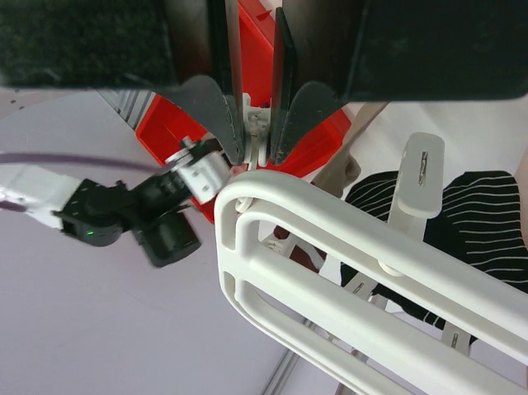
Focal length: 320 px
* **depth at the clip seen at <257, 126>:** 5.5 in
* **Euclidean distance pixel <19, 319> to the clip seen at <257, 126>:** 27.9 in
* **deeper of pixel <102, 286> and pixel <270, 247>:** pixel <102, 286>
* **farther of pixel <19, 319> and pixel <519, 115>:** pixel <19, 319>
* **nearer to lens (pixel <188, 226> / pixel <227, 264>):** pixel <227, 264>
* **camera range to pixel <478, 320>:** 4.5 in
